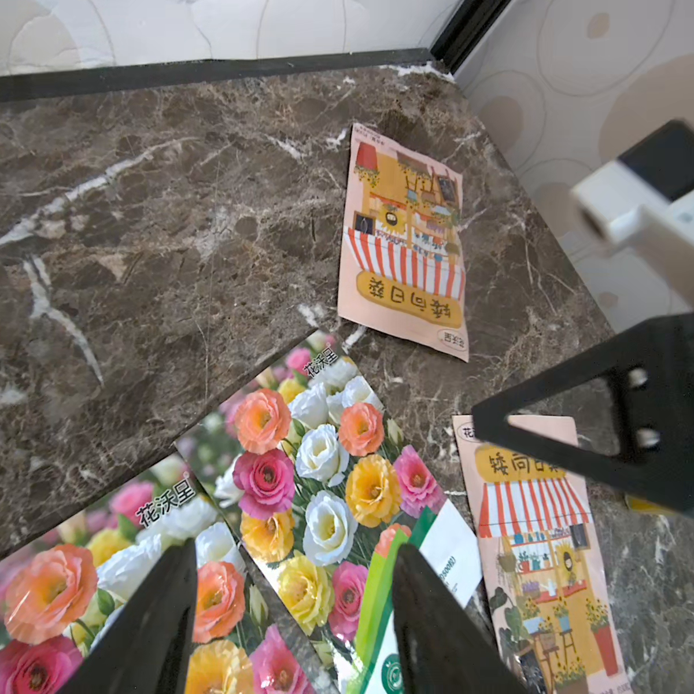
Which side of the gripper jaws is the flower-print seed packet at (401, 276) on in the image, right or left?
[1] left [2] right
2

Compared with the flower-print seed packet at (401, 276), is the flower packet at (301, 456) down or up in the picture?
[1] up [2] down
2

